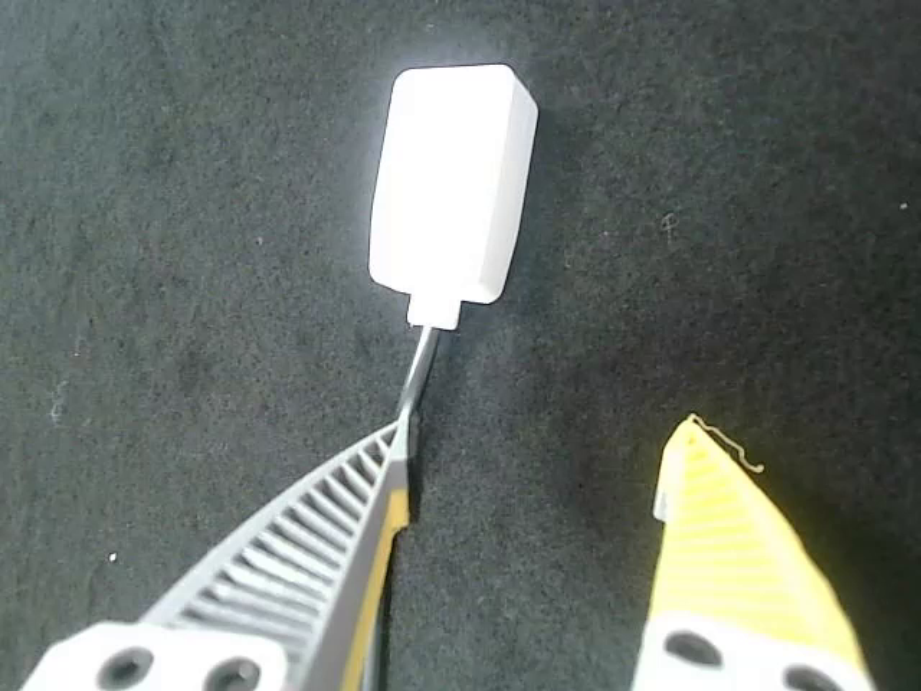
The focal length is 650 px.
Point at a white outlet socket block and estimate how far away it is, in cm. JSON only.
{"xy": [454, 179], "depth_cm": 14.2}
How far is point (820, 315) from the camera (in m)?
0.128
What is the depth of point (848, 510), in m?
0.123
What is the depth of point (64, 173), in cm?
22.1
